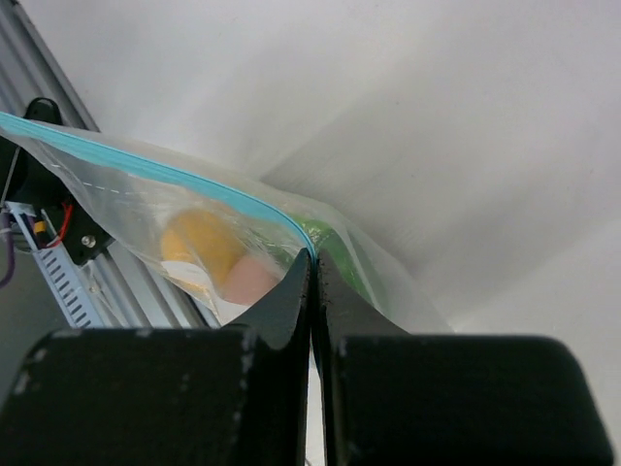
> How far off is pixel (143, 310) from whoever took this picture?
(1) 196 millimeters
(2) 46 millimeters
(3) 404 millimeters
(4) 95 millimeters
3
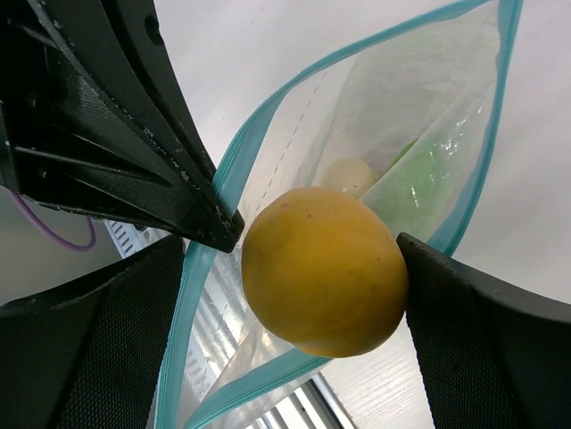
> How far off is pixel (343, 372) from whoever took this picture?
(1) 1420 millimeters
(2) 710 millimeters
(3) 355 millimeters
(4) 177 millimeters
3
